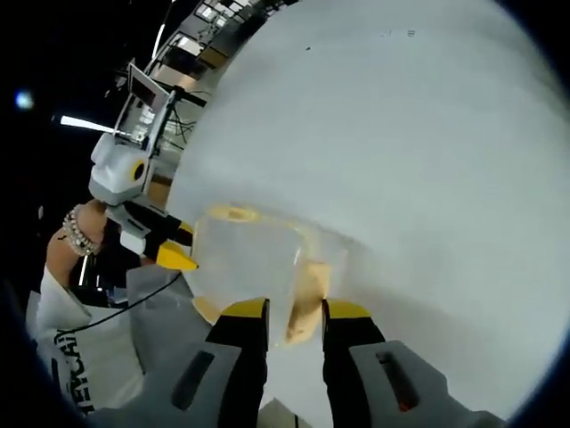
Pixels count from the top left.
What depth would a depth sensor at the camera report for point (276, 141)?
Answer:
The scene depth at point (276, 141) is 26.2 cm.
What depth does the camera see point (261, 246) at?
Answer:
The photo places point (261, 246) at a depth of 24.3 cm.
Which is nearest the camera out of point (285, 220) and point (359, 316)?
Answer:
Of point (285, 220) and point (359, 316), the camera is closer to point (359, 316).
Need depth of point (297, 111) from the camera.
Answer:
Relative to the camera, point (297, 111) sits at a depth of 24.7 cm.
Where along the depth axis is point (314, 197), counting from the camera?
Answer:
Point (314, 197) is at a depth of 20.5 cm.
How far back from the lens is point (444, 249)?
Answer:
The photo places point (444, 249) at a depth of 11.5 cm.
